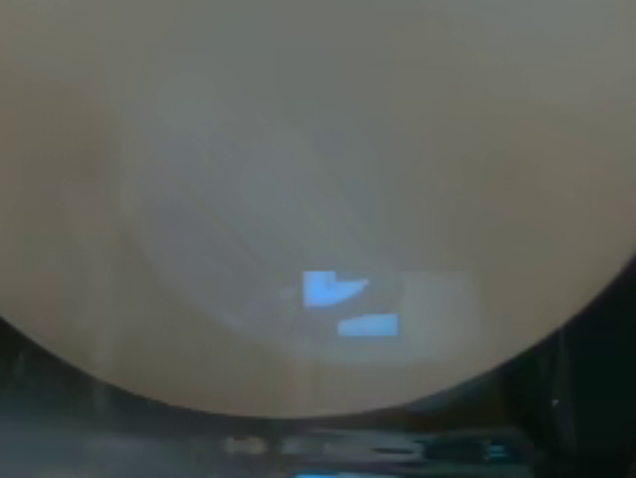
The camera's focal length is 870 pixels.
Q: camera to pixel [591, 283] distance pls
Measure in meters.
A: 0.07 meters
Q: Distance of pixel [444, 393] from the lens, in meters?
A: 0.07 meters
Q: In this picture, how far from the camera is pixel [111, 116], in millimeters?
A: 60 millimeters
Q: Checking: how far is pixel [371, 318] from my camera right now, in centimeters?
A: 7 centimeters
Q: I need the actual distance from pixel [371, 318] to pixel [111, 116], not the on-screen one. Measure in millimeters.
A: 26 millimeters
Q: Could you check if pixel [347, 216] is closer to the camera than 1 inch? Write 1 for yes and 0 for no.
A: 0
